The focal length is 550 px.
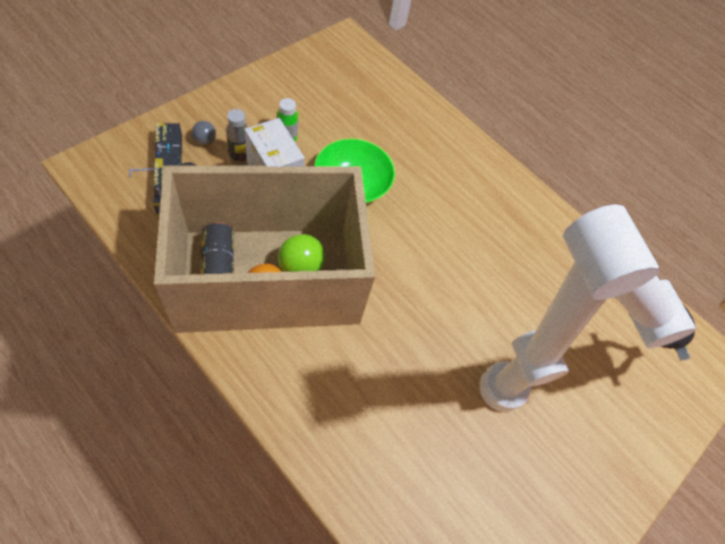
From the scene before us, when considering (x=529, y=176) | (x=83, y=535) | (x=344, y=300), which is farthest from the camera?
(x=83, y=535)

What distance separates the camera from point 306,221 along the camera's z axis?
38.36 inches

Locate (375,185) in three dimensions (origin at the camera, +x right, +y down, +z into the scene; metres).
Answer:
(0.025, -0.168, 1.067)

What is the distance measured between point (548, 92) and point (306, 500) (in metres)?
2.183

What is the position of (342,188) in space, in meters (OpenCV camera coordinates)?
(-0.033, -0.137, 0.901)

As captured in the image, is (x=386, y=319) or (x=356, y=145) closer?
(x=386, y=319)

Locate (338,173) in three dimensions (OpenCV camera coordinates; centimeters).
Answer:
(-3.8, -15.5, 86.7)

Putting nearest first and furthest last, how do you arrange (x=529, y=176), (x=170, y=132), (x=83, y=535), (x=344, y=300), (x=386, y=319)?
(x=344, y=300) → (x=386, y=319) → (x=170, y=132) → (x=529, y=176) → (x=83, y=535)

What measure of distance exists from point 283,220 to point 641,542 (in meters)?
1.397

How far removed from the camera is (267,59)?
1.206 m

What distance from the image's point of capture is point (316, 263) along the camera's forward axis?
2.965 ft

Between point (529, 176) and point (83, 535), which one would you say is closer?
point (529, 176)

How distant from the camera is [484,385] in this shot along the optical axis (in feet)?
2.878

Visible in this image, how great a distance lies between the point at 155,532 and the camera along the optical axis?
1.412 metres

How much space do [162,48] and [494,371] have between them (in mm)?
2019

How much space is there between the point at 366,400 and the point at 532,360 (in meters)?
0.271

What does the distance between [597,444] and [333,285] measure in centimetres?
50.1

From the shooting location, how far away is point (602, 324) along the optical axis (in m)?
0.991

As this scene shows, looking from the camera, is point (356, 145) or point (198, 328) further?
point (356, 145)

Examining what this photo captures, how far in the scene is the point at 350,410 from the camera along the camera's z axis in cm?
85.6

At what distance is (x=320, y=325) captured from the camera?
91.5cm

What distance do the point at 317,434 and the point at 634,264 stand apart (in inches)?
21.37

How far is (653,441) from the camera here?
0.897m
